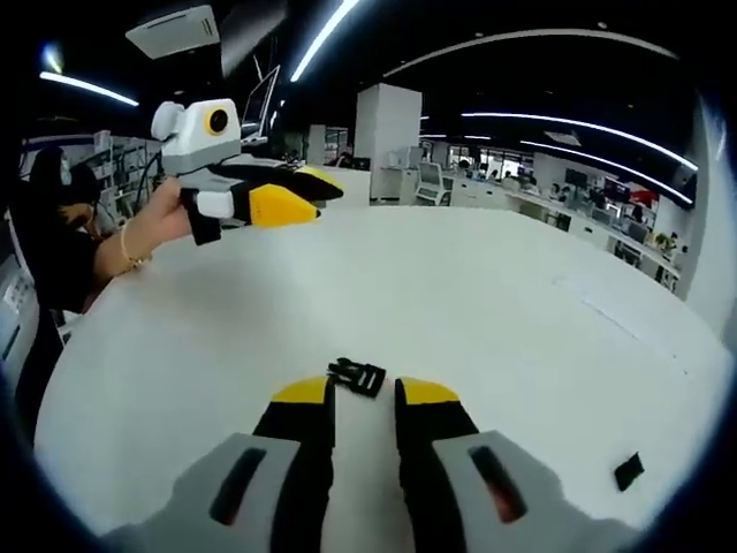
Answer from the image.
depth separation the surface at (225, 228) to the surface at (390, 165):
411.3 cm
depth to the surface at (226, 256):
28.0 cm
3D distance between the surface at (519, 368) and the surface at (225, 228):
47.9 cm
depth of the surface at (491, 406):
11.4 cm
